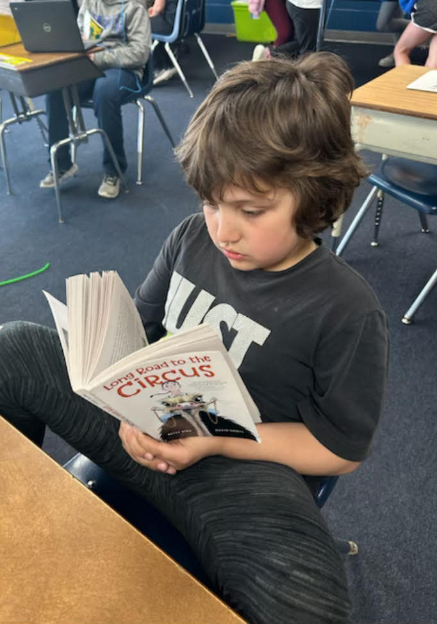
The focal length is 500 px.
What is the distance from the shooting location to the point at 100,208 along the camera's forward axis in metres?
2.51

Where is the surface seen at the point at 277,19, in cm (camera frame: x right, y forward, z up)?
(41, 346, 203)

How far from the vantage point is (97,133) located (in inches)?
94.0

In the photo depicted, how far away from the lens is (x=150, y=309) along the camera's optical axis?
0.89 meters

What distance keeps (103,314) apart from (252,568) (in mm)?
333

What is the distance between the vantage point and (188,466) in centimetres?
68

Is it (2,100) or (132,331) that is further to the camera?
(2,100)

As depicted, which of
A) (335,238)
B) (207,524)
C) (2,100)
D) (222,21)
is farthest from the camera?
(222,21)

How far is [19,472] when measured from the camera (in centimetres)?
49

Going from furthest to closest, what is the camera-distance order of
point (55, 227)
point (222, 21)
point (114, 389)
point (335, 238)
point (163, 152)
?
point (222, 21) > point (163, 152) > point (55, 227) > point (335, 238) > point (114, 389)

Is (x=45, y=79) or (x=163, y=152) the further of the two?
(x=163, y=152)

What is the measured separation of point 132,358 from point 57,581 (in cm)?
20

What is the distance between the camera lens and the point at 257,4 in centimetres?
335

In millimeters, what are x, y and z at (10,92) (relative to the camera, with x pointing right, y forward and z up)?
(-920, 2210, 970)

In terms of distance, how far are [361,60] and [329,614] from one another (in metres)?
4.64

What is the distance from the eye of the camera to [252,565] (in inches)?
21.1

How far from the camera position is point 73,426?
0.74 m

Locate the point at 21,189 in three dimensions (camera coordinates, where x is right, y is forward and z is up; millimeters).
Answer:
(-1066, 2700, 662)

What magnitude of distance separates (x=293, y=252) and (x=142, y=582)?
478mm

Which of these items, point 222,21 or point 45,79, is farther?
point 222,21

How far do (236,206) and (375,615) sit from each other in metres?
0.90

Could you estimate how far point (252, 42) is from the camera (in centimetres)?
495

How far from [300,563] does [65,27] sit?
217cm
